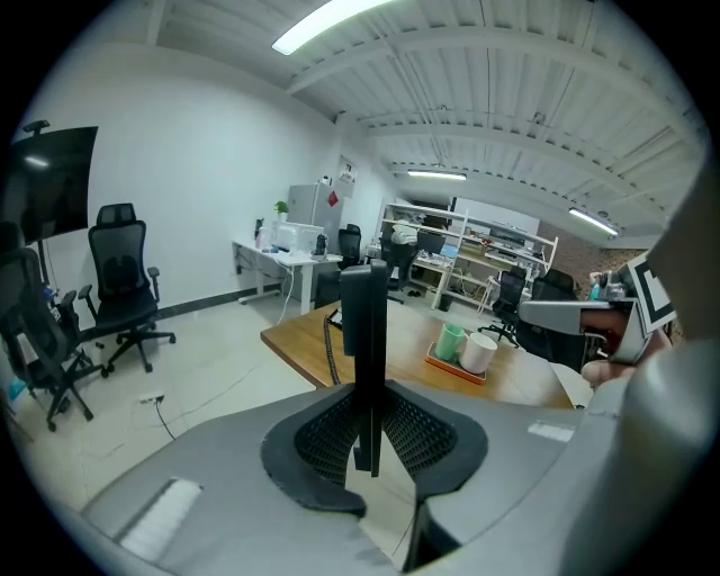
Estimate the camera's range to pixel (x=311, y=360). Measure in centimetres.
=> 36.6 centimetres
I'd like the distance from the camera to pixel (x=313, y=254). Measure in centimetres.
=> 129.0 centimetres
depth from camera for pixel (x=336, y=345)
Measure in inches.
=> 17.4 inches
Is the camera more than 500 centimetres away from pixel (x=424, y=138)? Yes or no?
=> no
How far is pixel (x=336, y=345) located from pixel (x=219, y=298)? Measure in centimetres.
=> 190.2 centimetres
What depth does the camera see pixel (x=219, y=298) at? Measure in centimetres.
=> 158.1 centimetres
